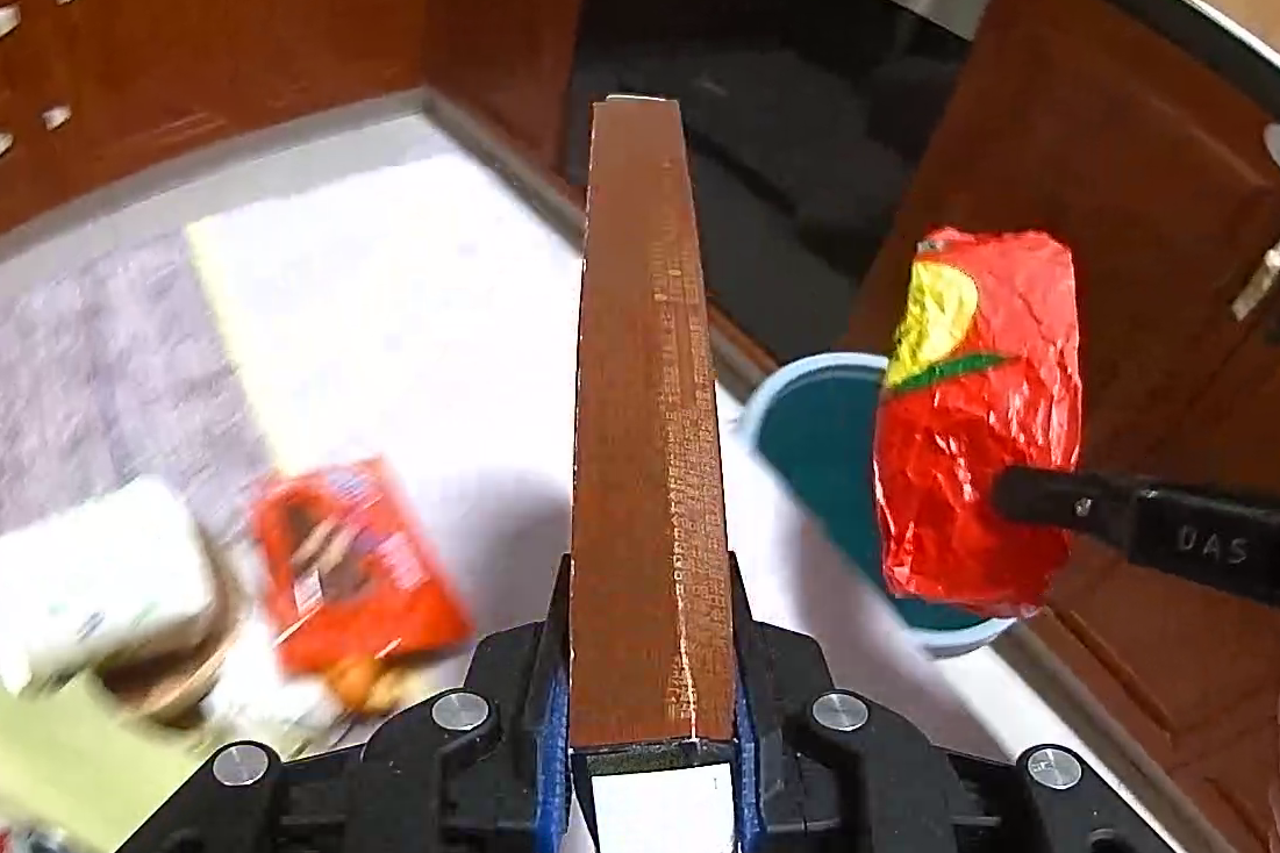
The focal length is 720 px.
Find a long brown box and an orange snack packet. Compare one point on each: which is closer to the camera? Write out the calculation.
Long brown box: at (652, 613), depth ~ 9.2 cm
Orange snack packet: at (356, 581), depth ~ 24.7 cm
Compare the depths: 9.2 < 24.7
Answer: long brown box
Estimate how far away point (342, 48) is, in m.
1.25
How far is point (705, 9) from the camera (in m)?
0.80
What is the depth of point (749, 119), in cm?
82.6
